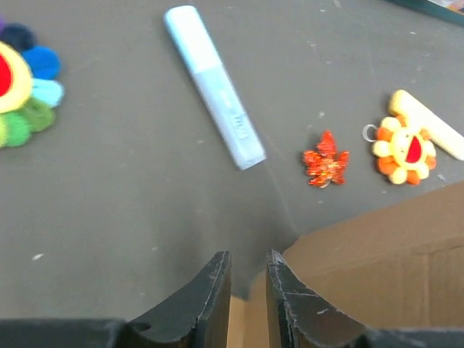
Question: Pulling the rainbow-petalled flower toy at (3,90) to centre it in the picture: is the leading edge its right or left side?
A) right B) left
Answer: A) right

Question: Which direction, right or left, is a sideways-moving arm going if it passes over the light blue highlighter at (188,30) before the rainbow-petalled flower toy at (3,90)?
A) right B) left
Answer: B) left

Question: If horizontal pixel positions are counted from the image's left edge, is the light blue highlighter at (188,30)'s value larger or smaller than the gripper's?
A) larger B) smaller
Answer: B) smaller

Question: Sorting by position in the frame with the highest in the image listed first, which of the rainbow-petalled flower toy at (3,90) or the light blue highlighter at (188,30) comes first?
A) the light blue highlighter B) the rainbow-petalled flower toy
Answer: A) the light blue highlighter

